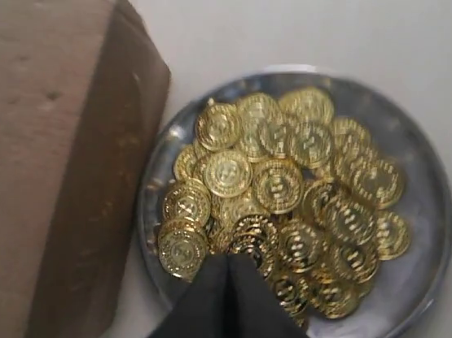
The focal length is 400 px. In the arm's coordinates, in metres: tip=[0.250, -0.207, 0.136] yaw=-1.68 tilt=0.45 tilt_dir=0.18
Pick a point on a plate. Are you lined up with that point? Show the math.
Plate: at (425, 244)
Spot straight below the gripper: (259, 241)
Gap right in the picture ≈ 0.103 m
Gap up in the picture ≈ 0.001 m
Picture right, in the arm's axes = (cos(yaw), sin(yaw)) = (cos(-1.68), sin(-1.68)) = (-0.109, -0.994)
Picture up, in the arm's axes = (-sin(yaw), cos(yaw)) = (0.994, -0.109)
Move = gap right × picture right + gap up × picture up = 0.103 × (-0.109, -0.994) + 0.001 × (0.994, -0.109) = (-0.010, -0.102) m
New position = tip + move = (0.250, -0.207) + (-0.010, -0.102) = (0.240, -0.309) m
Length of the move = √((-0.010)² + (-0.102)²) = 0.102 m
Lined up (within 0.02 m)? 0.102 ≥ 0.02, so no
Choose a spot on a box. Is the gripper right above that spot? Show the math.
Box: at (42, 179)
Spot straight below the gripper: (259, 241)
Gap right in the picture ≈ -0.095 m
Gap up in the picture ≈ 0.035 m
Picture right, in the arm's axes = (cos(yaw), sin(yaw)) = (cos(-1.68), sin(-1.68)) = (-0.109, -0.994)
Picture up, in the arm's axes = (-sin(yaw), cos(yaw)) = (0.994, -0.109)
Move = gap right × picture right + gap up × picture up = -0.095 × (-0.109, -0.994) + 0.035 × (0.994, -0.109) = (0.045, 0.091) m
New position = tip + move = (0.250, -0.207) + (0.045, 0.091) = (0.295, -0.116) m
Length of the move = √(0.045² + 0.091²) = 0.102 m
Lined up (within 0.02 m)? 0.102 ≥ 0.02, so no
